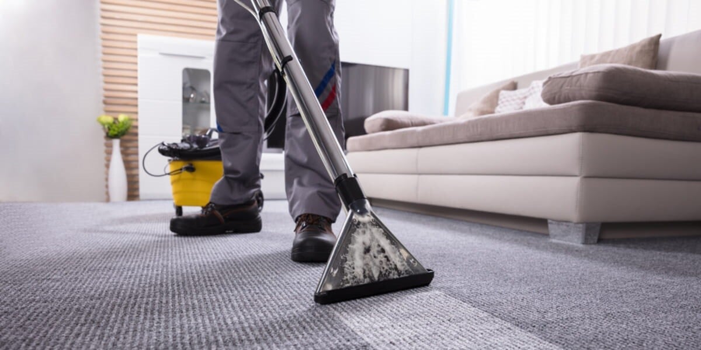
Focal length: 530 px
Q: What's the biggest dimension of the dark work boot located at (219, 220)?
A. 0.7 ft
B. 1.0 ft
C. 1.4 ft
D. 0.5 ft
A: B
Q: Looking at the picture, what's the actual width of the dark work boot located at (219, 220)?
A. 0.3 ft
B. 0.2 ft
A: A
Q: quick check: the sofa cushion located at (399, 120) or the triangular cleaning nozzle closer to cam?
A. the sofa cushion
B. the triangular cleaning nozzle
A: B
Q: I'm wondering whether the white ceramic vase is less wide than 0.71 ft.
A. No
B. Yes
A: B
